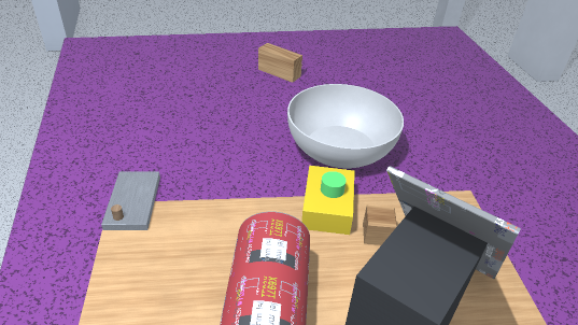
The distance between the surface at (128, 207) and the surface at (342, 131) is 0.28 m.
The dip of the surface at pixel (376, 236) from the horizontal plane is 90 deg.
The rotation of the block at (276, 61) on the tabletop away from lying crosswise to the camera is 33 deg.
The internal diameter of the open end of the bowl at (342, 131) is 0.14 m.
